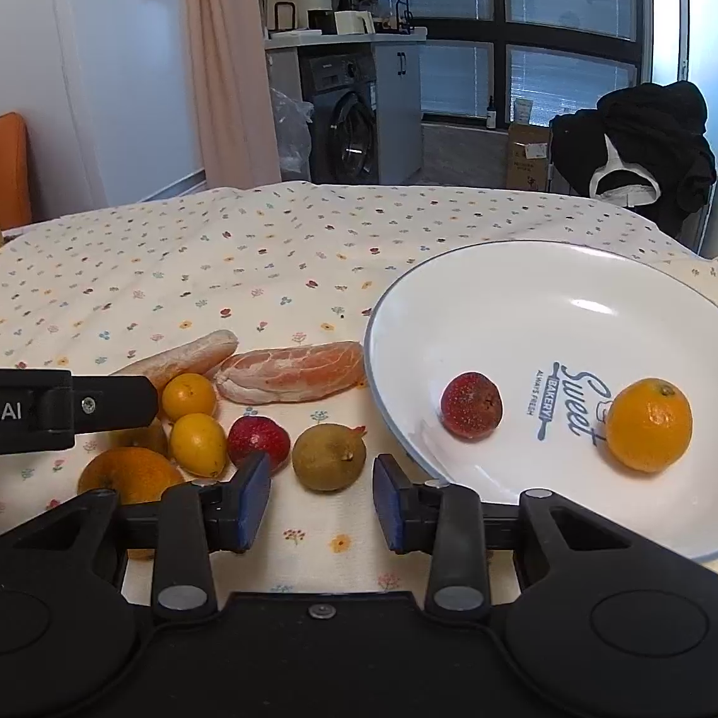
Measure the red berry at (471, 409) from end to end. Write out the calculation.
Actual size ~ 2.6 cm
Edge pixels: (471, 372), (471, 439)
Size in pixels = 439 - 372 = 67 px
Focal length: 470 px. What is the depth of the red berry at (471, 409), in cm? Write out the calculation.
Depth = focal length * actual size / size in pixels = 470 * 2.6 / 67 = 18.2 cm
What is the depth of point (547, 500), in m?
0.083
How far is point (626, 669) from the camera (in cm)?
3.6
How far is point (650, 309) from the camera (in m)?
0.219
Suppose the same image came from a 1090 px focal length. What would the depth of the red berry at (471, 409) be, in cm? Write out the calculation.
Depth = focal length * actual size / size in pixels = 1090 * 2.6 / 67 = 42.3 cm
